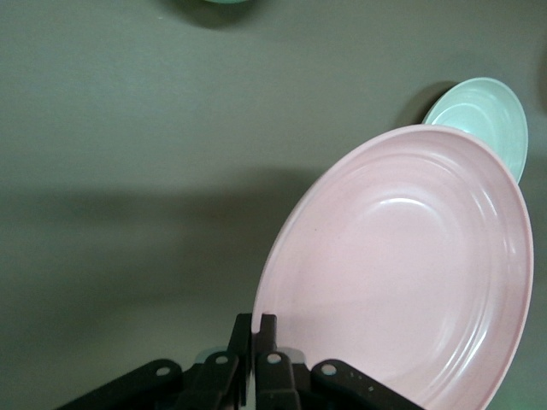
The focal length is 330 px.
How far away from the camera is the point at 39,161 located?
27.8cm

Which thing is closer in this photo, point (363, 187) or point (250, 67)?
point (363, 187)

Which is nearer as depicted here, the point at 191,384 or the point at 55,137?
the point at 191,384

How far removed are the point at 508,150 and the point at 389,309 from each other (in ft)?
1.329

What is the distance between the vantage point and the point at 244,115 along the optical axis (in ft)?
1.091

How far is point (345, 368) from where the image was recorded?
0.359 feet

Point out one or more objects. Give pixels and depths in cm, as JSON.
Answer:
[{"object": "pink plate", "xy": [401, 272], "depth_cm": 18.9}]

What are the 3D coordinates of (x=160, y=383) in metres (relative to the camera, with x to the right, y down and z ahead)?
(-0.036, 0.055, 0.103)

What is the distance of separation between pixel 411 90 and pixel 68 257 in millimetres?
411

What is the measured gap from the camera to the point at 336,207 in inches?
6.89

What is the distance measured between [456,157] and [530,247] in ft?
0.231

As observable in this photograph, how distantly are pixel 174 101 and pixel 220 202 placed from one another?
10.6 centimetres

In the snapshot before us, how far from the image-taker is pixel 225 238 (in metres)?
0.351

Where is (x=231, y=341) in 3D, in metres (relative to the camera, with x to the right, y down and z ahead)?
(-0.018, 0.054, 0.134)

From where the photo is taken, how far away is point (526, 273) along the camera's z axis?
192 millimetres

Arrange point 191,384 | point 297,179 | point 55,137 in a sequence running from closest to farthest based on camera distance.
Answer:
point 191,384
point 55,137
point 297,179

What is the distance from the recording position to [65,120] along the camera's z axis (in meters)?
0.279

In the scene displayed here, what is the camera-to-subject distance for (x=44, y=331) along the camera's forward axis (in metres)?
0.305
